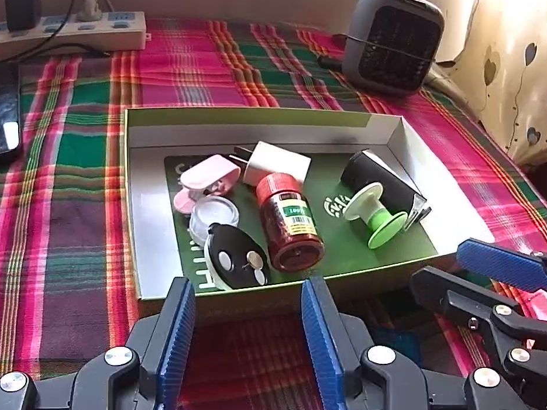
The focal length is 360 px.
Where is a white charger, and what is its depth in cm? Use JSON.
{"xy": [276, 164], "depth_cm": 24.1}
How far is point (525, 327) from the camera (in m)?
0.092
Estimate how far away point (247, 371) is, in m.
0.162
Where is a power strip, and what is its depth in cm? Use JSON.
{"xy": [100, 38], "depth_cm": 35.3}
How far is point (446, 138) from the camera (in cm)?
38.2
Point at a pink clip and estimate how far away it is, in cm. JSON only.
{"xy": [204, 177], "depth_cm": 21.3}
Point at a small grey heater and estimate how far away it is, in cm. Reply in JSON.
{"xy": [393, 40], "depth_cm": 36.9}
